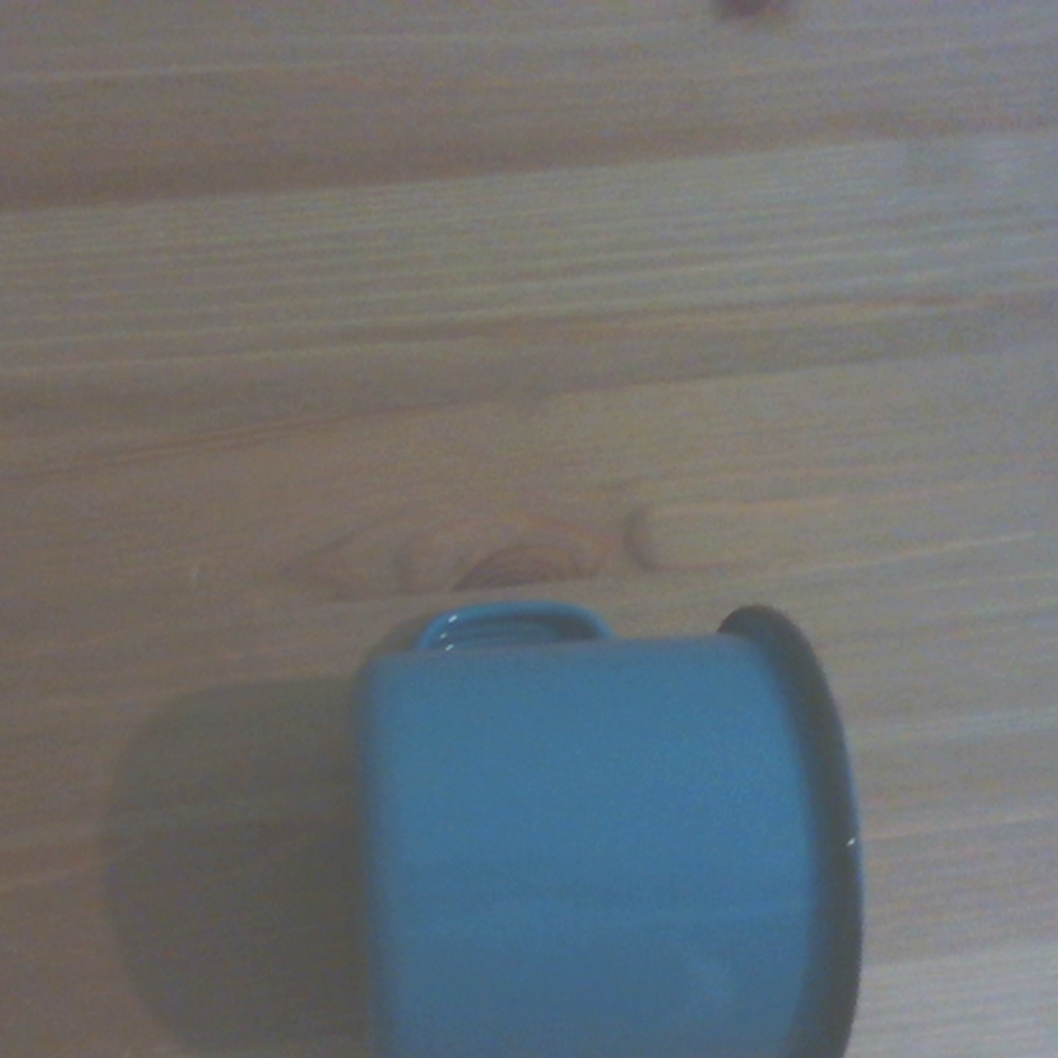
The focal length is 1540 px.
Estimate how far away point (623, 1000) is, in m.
0.251
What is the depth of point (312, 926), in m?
0.326
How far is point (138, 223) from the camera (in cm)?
37.0
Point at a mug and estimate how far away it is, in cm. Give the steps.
Location: (613, 829)
Endpoints: (363, 850), (857, 850)
Apparent span = 857 − 363 = 494 px
True span ≈ 8.0 cm
Depth = focal length × true span / apparent span = 1540 × 8.0 / 494 = 24.9 cm
